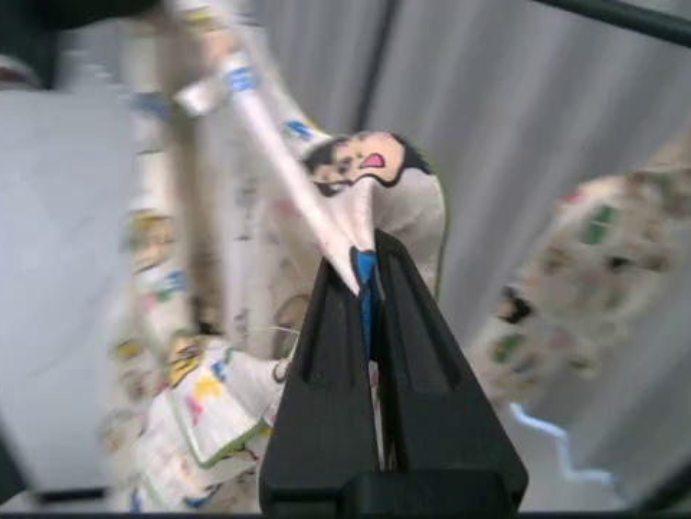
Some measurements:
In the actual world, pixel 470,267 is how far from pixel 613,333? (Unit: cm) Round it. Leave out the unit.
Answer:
80
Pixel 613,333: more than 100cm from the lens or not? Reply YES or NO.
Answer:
NO
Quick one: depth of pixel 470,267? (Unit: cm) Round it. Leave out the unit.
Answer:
151
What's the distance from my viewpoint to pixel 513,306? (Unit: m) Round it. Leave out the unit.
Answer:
0.65
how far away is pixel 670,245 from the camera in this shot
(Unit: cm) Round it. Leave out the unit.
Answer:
63
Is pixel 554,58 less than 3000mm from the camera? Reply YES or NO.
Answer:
YES
